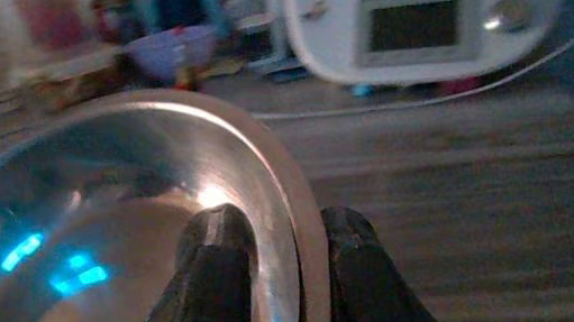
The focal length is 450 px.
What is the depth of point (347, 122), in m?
0.408
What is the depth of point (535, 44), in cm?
38.5
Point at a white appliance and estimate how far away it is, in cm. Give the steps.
Position in the image: (383, 9)
Edges: (285, 10), (557, 10)
Size in the image = 557 - 285 = 272 px
True size ≈ 24.2 cm
Distance from the camera = focal length × true size / size in the image = 450 × 24.2 / 272 = 40.0 cm
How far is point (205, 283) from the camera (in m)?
0.069
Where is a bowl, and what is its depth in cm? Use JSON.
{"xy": [154, 49], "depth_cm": 60.0}
